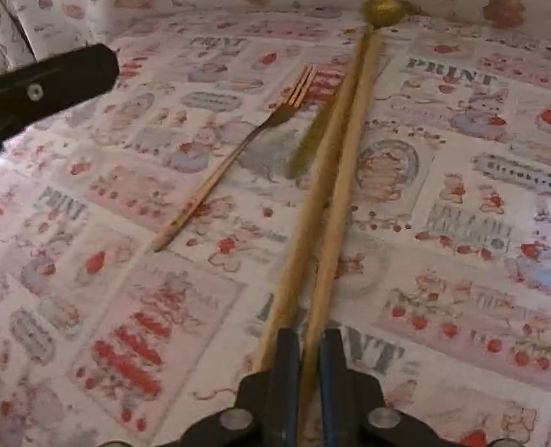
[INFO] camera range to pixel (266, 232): 6.5 inches
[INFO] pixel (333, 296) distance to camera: 5.5 inches
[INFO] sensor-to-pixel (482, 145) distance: 6.5 inches
